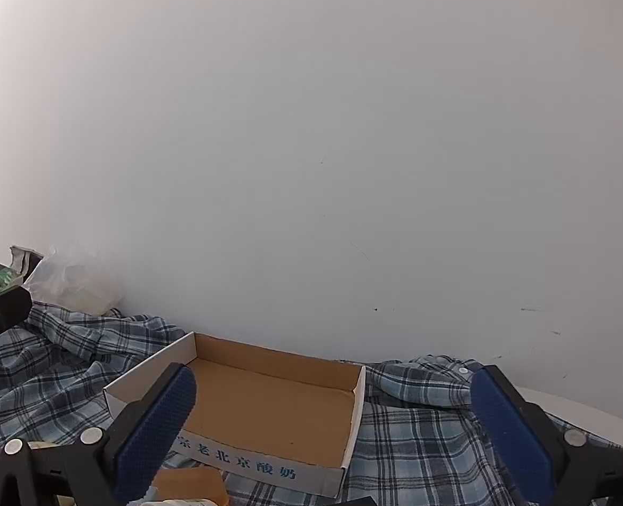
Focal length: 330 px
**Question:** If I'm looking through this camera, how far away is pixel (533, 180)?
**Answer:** approximately 412 mm

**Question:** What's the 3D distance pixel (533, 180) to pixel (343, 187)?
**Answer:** approximately 299 mm

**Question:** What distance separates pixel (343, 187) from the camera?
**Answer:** approximately 457 mm

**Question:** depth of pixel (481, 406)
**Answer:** approximately 85 mm

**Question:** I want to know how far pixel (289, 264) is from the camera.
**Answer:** approximately 479 mm

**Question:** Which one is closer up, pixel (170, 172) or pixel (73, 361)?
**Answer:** pixel (73, 361)

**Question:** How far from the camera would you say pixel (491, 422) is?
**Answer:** approximately 77 mm

